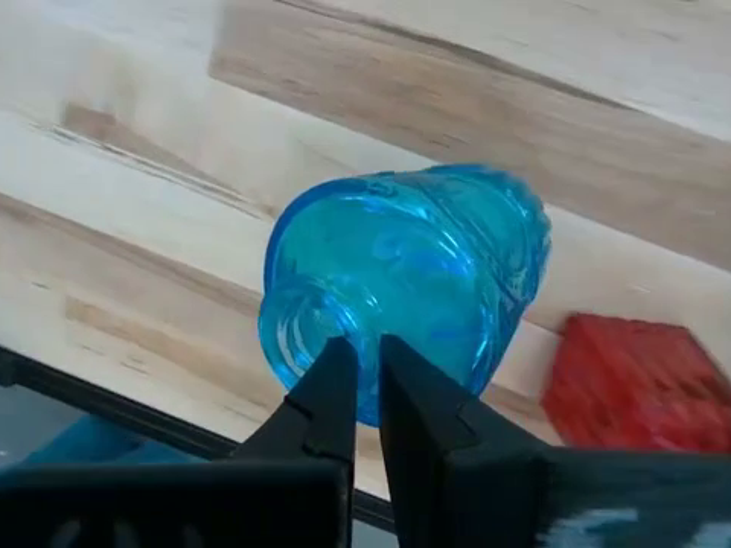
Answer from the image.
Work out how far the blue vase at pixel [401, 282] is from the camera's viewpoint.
11.4 cm
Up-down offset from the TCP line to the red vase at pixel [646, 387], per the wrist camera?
4.6 cm down
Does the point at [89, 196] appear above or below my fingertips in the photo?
above
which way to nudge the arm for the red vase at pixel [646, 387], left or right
right
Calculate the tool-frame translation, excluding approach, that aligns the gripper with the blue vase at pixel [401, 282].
0.8 cm to the right; 1.4 cm up
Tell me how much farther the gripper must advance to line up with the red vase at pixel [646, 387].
5.8 cm
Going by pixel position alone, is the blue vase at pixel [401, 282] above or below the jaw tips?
above
